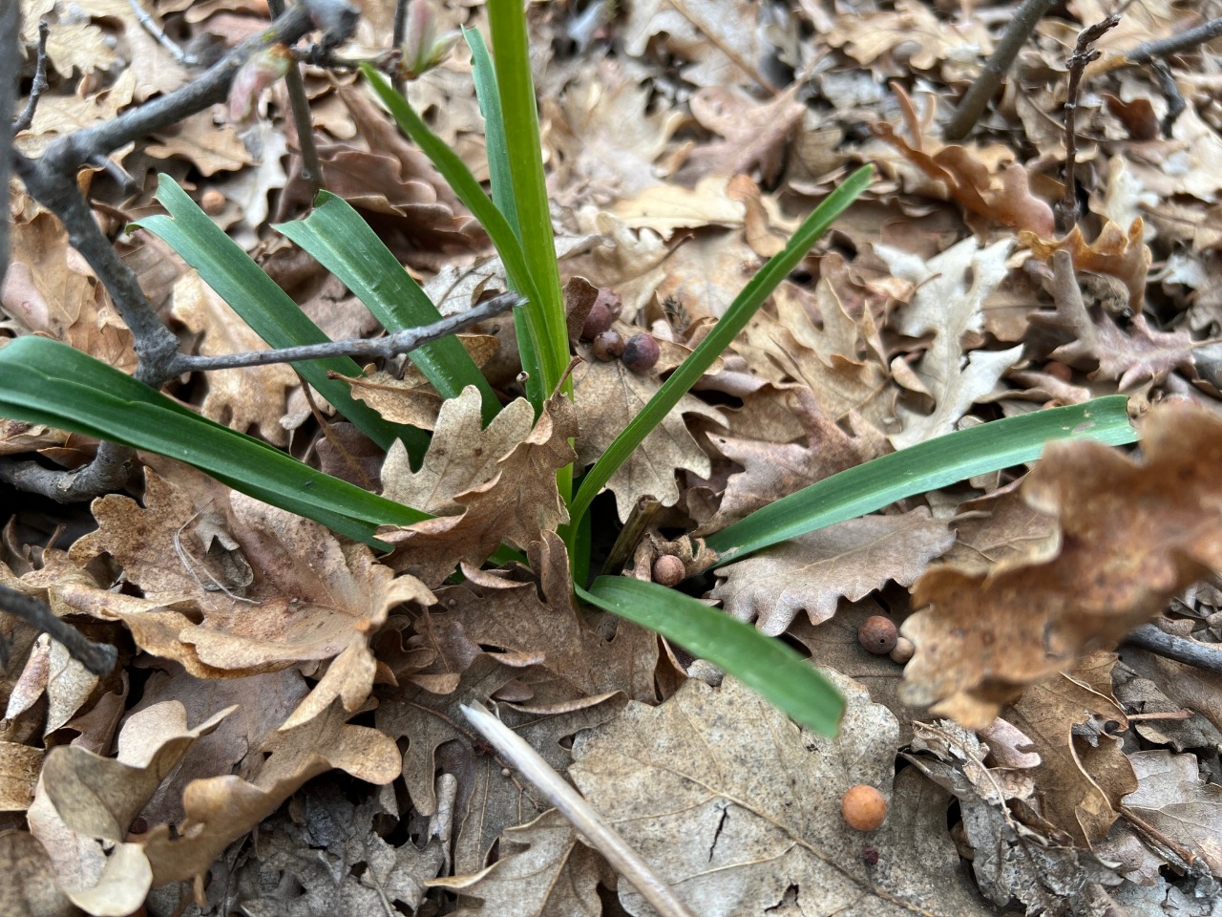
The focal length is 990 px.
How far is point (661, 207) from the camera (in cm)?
33.7
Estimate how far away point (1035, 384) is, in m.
0.29
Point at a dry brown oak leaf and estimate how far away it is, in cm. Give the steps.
Pixel: (271, 609)
Endpoints: (92, 532), (367, 634)
Size in pixels = √((367 - 92)² + (634 - 532)²) = 293 px
Real size ≈ 6.7 cm
Distance from the camera = focal length × real size / size in pixels = 990 × 6.7 / 293 = 22.6 cm
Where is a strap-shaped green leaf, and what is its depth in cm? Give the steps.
Pixel: (921, 472)
Endpoints: (705, 542), (1127, 402)
Size in pixels = √((1127 - 705)² + (542 - 402)²) = 445 px
Real size ≈ 10.5 cm
Distance from the camera = focal length × real size / size in pixels = 990 × 10.5 / 445 = 23.4 cm
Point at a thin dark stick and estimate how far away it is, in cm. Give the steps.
Pixel: (354, 344)
Endpoints: (174, 373), (523, 300)
Size in pixels = √((523 - 174)² + (373 - 300)²) = 357 px
Real size ≈ 7.3 cm
Distance from the camera = focal length × real size / size in pixels = 990 × 7.3 / 357 = 20.2 cm
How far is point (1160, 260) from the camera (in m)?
0.34
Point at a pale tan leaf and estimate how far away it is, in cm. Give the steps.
Pixel: (830, 568)
Endpoints: (723, 603), (947, 529)
Size in pixels = √((947 - 723)² + (603 - 529)²) = 236 px
Real size ≈ 5.9 cm
Distance from the camera = focal length × real size / size in pixels = 990 × 5.9 / 236 = 24.8 cm
